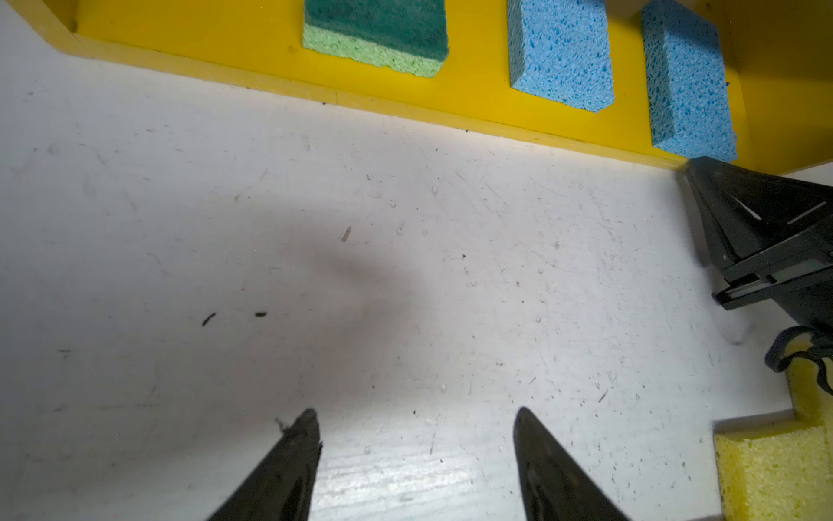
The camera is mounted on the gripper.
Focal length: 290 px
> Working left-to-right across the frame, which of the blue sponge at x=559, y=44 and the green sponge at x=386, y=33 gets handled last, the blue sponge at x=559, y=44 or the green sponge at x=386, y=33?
The blue sponge
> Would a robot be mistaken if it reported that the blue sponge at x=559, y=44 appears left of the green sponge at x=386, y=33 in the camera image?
Yes
